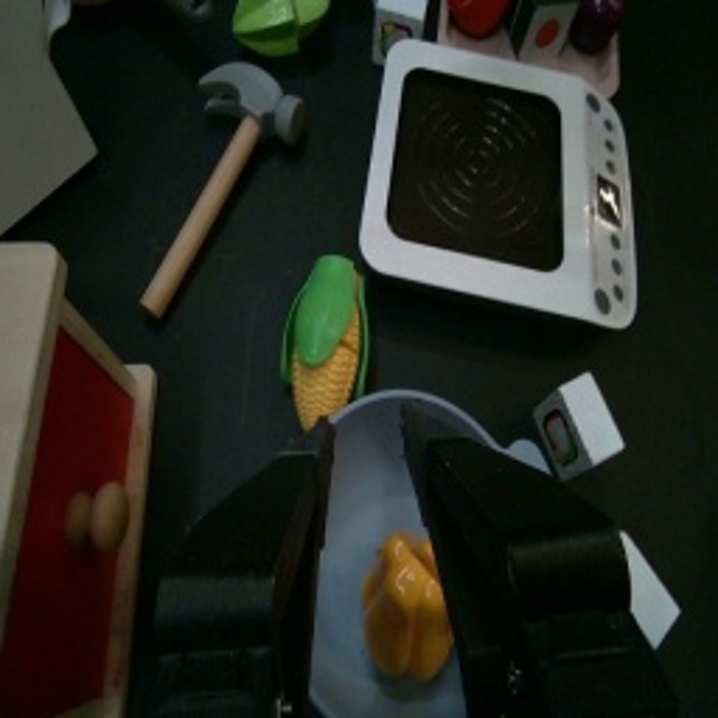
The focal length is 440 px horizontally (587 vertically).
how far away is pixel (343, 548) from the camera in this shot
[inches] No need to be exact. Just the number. 9
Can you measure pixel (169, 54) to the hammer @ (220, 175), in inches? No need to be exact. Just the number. 4
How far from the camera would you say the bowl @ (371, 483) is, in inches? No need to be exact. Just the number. 9
